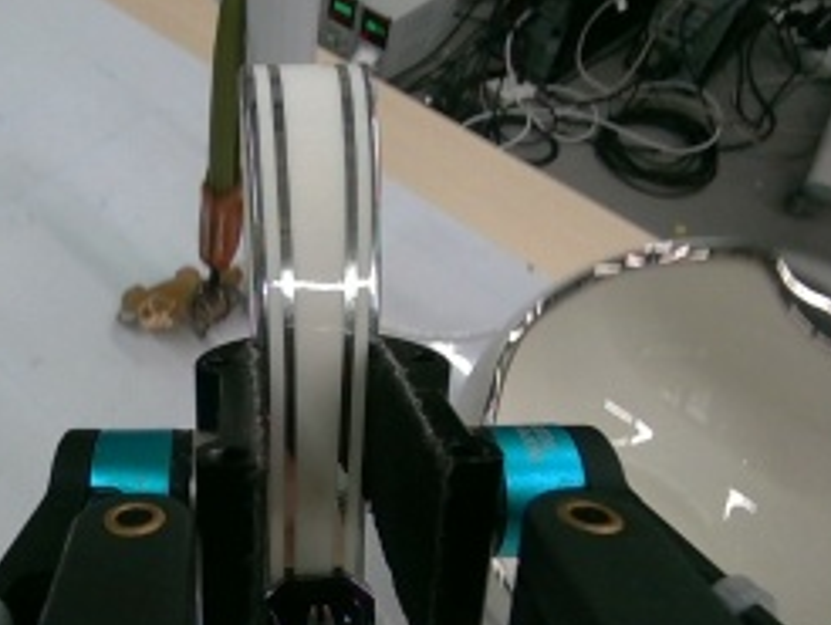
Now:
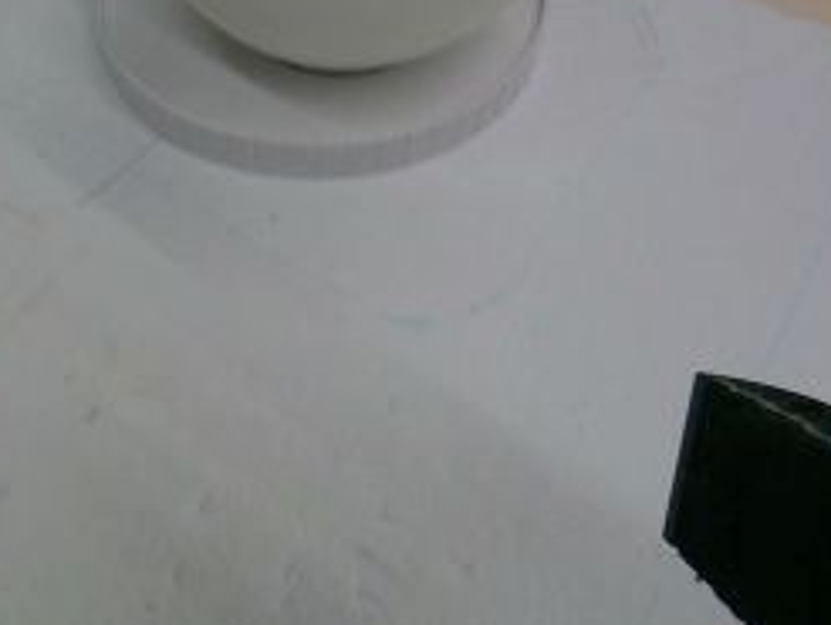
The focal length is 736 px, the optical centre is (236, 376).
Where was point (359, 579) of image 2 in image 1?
out of view
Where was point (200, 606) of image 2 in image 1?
out of view
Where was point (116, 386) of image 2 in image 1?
out of view
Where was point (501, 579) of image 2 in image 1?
out of view
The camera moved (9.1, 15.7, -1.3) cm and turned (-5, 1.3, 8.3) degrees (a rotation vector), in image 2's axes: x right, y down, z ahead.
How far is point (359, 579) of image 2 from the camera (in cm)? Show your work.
In image 1: out of view, so can't triangulate
Estimated depth ≈ 18.5 cm
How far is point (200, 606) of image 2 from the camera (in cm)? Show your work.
In image 1: out of view, so can't triangulate
Estimated depth ≈ 18.3 cm
